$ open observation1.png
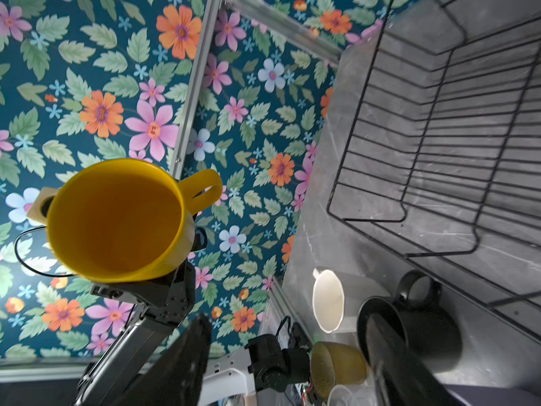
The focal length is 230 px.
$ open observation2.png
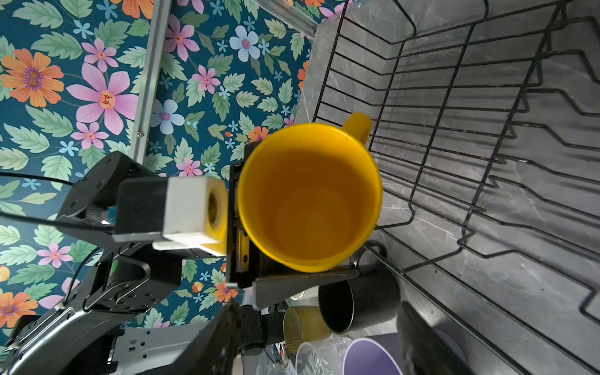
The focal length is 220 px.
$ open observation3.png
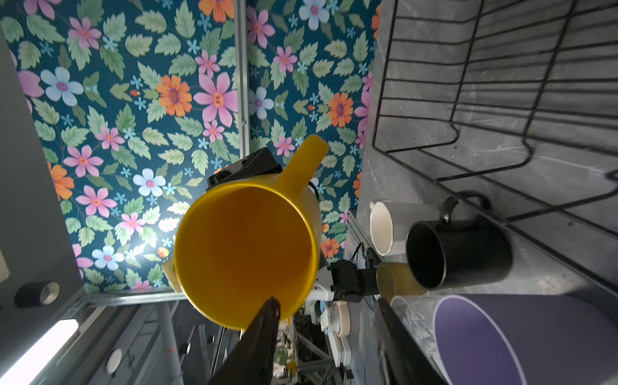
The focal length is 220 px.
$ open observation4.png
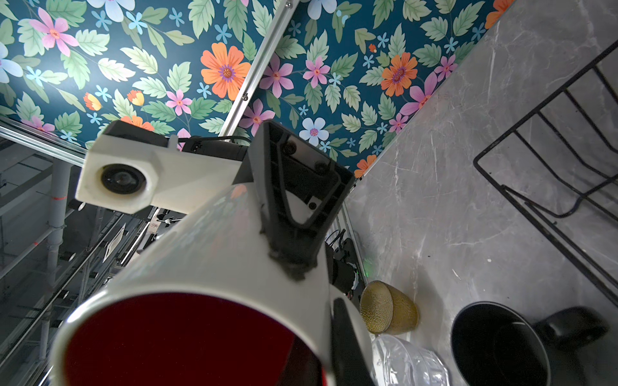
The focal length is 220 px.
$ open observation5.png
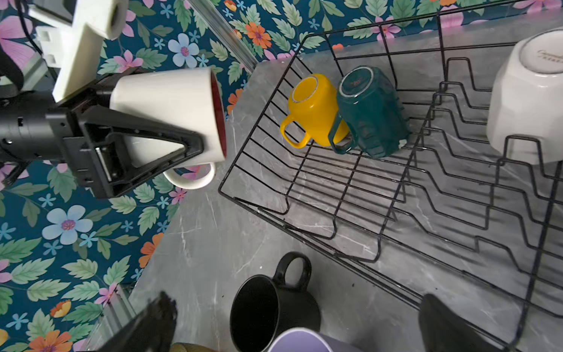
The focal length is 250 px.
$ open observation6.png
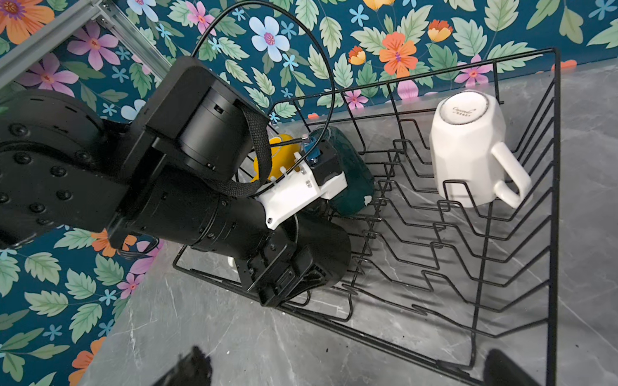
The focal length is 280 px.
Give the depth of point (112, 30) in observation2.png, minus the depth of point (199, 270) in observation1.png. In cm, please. -21.1 cm
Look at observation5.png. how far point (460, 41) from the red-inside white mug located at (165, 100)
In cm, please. 47.3 cm
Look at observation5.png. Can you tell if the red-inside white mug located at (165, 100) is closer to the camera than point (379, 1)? yep
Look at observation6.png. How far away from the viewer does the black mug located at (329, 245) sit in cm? 29.7 cm
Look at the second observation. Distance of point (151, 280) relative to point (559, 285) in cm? 39.3 cm
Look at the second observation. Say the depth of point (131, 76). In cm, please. 58.4 cm
